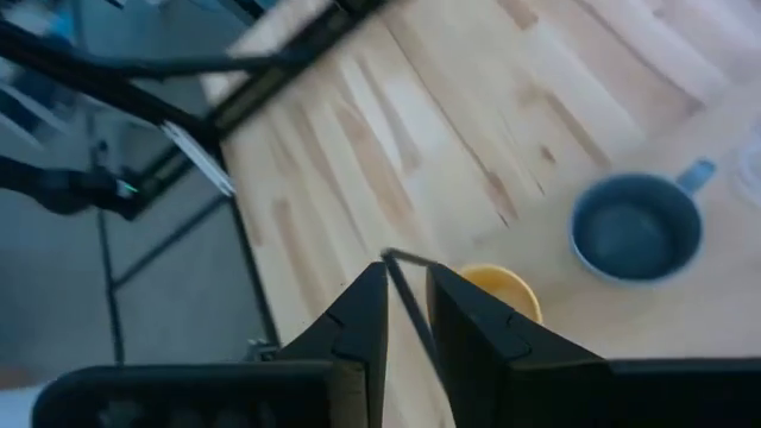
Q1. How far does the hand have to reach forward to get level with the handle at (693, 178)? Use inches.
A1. 9.5 inches

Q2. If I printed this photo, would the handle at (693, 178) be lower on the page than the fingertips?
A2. no

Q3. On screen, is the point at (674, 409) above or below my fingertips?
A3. below

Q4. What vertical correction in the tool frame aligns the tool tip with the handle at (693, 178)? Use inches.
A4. 1.5 inches down

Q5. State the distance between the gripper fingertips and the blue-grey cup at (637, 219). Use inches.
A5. 13.1 inches

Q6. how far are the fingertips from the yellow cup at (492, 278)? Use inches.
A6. 9.0 inches

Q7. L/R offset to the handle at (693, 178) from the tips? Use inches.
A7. 10.9 inches to the right

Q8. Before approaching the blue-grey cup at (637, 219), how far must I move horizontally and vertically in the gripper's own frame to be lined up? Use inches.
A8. 8.9 inches to the right; 2.9 inches down

